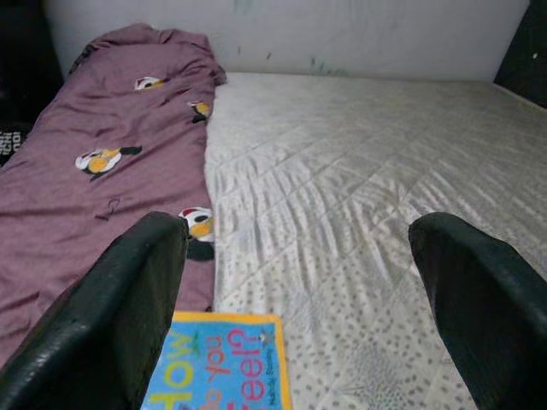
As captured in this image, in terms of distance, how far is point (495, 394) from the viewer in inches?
2.74

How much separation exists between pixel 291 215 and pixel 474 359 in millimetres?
607

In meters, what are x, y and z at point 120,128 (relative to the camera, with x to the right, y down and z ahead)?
(-0.366, -0.178, 0.835)

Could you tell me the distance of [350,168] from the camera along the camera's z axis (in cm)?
84.5

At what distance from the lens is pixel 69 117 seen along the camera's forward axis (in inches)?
34.90

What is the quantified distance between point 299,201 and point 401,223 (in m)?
0.207

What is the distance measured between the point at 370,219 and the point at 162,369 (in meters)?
0.464

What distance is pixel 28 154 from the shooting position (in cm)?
76.2

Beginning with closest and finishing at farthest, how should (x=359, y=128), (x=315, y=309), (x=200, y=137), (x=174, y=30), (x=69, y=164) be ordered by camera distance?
(x=315, y=309) → (x=69, y=164) → (x=200, y=137) → (x=359, y=128) → (x=174, y=30)

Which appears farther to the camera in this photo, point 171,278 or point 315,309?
point 315,309

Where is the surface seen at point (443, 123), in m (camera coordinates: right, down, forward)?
(0.552, -0.259, 1.132)

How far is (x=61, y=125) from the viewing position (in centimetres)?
85.9

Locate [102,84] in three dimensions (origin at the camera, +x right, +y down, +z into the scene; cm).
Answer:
(-50.1, -34.7, 102.2)

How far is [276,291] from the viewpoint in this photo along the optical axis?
53.3 cm

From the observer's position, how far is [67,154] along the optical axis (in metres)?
0.767

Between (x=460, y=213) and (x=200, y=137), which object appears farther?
(x=200, y=137)

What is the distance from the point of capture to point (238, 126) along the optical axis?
0.980m

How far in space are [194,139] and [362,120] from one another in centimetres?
54.0

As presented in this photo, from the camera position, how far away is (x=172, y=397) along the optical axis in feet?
1.237

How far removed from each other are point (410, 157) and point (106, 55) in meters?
0.996

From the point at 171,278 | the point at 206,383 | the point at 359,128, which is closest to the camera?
the point at 171,278

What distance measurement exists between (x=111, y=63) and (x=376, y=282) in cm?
103.5

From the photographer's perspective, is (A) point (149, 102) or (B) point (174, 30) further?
(B) point (174, 30)
